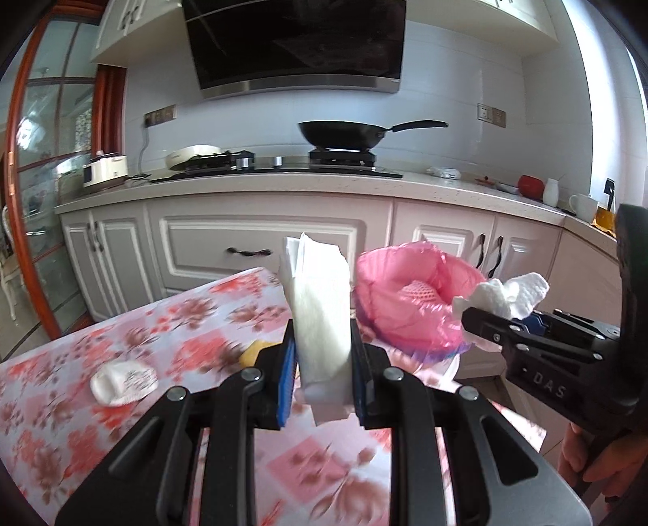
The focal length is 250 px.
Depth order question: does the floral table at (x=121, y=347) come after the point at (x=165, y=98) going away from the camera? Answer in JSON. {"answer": false}
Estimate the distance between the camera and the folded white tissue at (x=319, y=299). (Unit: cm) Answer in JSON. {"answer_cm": 10.6}
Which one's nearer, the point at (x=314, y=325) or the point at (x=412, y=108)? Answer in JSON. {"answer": "point at (x=314, y=325)"}
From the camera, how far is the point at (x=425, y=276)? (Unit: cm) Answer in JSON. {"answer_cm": 50.7}
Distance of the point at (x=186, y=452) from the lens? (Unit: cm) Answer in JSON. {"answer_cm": 4.6}
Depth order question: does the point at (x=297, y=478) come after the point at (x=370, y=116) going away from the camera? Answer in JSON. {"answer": false}
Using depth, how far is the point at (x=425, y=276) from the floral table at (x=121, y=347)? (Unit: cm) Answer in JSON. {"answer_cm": 59.1}
